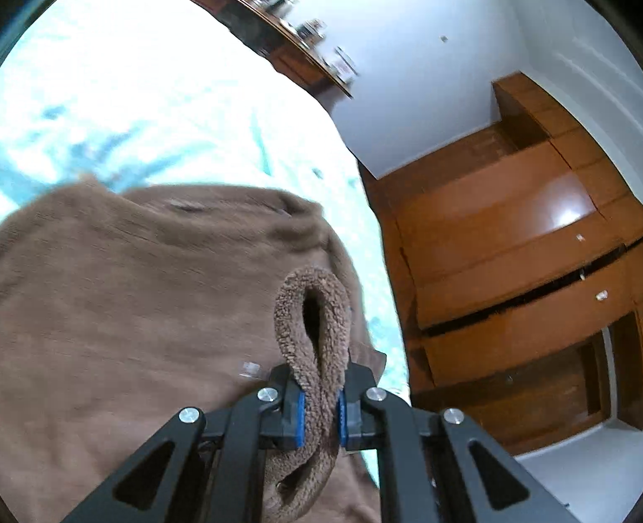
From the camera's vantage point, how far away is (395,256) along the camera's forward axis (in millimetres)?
2118

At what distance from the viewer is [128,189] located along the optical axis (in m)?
0.17

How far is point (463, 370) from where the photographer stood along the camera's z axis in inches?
54.68

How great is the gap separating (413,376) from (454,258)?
91.5cm

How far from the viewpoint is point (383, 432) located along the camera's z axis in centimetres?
6.2

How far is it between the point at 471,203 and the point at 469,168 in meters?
0.97

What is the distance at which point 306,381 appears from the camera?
85 mm

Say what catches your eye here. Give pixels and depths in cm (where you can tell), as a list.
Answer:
- brown garment (116, 311): 13.6 cm
- small white tag (250, 368)

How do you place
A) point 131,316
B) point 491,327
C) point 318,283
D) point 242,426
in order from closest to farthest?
1. point 242,426
2. point 318,283
3. point 131,316
4. point 491,327

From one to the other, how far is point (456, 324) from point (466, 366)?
301mm

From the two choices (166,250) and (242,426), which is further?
(166,250)

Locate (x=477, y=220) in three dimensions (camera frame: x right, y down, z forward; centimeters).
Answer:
(121.3, -33.6, 171.5)

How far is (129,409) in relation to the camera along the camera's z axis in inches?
4.49

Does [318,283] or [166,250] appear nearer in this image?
[318,283]

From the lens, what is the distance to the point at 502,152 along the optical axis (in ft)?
7.19

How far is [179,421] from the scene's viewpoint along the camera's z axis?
5.8 cm

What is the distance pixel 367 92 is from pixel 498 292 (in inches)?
83.66

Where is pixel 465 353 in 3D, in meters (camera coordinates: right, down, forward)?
(0.960, 0.597, 1.421)
